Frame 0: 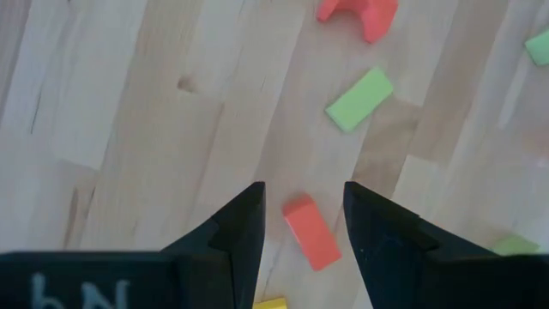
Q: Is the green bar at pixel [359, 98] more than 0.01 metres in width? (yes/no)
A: Yes
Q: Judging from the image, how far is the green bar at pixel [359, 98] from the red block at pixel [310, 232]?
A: 0.132 metres
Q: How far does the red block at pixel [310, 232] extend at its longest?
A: 0.070 metres
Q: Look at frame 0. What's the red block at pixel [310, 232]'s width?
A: 0.030 metres
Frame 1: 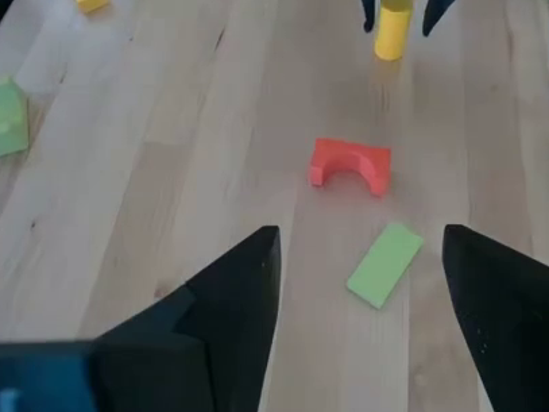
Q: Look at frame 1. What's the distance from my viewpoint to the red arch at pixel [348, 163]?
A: 0.360 metres
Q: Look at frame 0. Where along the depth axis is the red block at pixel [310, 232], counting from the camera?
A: 0.251 metres
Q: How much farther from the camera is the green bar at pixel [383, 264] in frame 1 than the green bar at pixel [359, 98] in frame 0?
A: 0.064 metres
